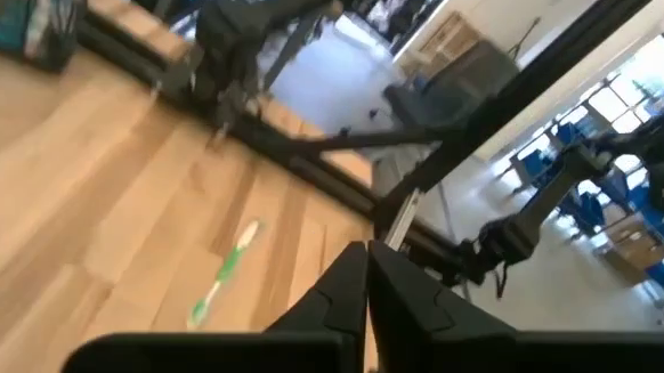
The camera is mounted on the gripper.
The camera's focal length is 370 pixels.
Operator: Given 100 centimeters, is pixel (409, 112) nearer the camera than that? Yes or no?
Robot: No.
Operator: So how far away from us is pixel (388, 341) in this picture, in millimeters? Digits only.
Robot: 80
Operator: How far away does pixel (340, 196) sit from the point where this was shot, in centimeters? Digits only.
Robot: 65
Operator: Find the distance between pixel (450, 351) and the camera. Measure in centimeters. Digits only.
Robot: 5
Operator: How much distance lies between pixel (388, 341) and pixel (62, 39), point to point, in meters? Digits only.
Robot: 0.52
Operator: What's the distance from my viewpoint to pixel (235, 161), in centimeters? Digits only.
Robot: 55
